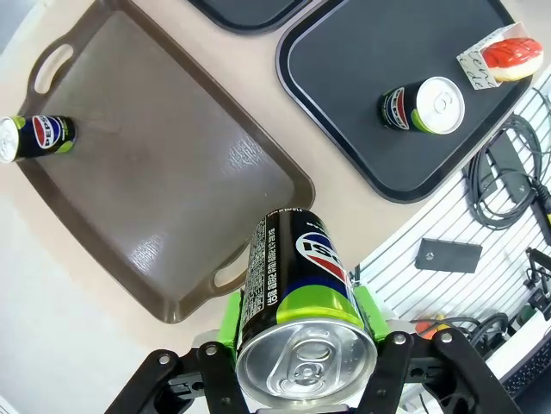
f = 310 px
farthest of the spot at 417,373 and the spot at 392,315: The spot at 392,315
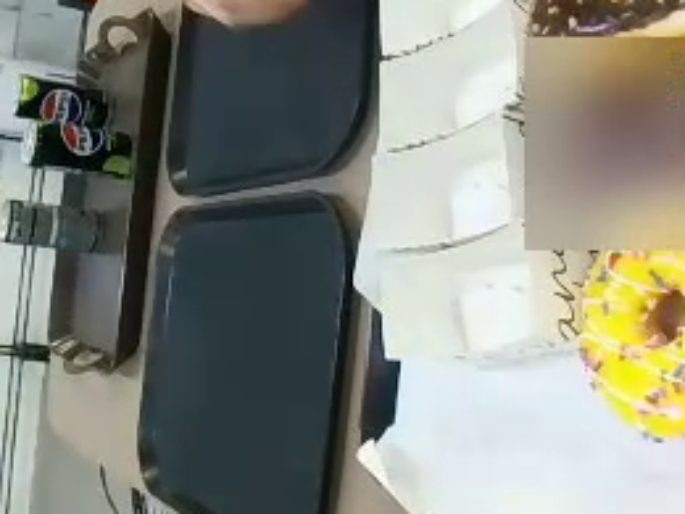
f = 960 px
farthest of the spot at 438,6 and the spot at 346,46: The spot at 346,46
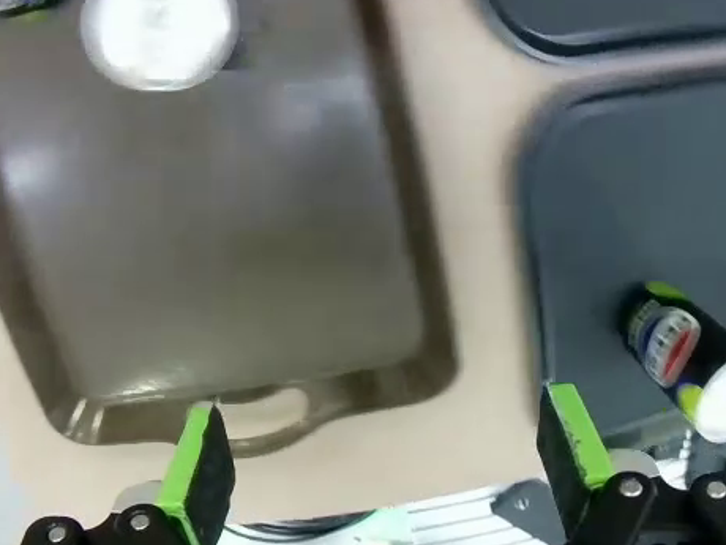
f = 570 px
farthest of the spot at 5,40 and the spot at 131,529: The spot at 5,40
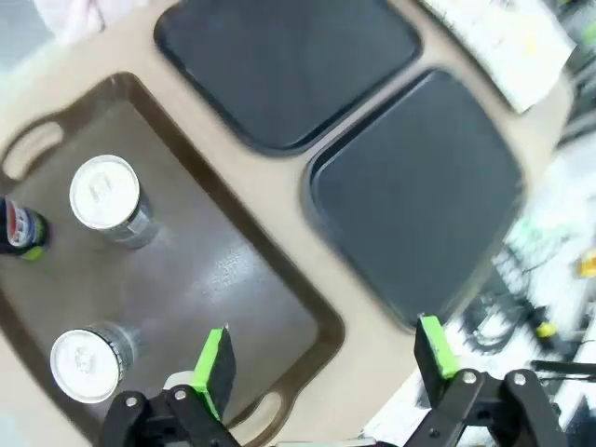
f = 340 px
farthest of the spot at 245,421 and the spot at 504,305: The spot at 504,305
